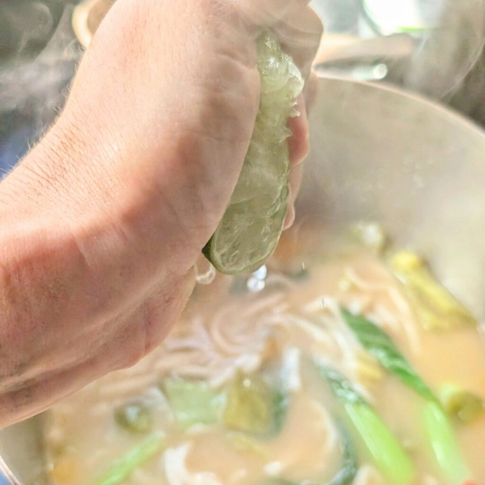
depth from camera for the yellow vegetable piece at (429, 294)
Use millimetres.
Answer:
Approximately 355 millimetres.
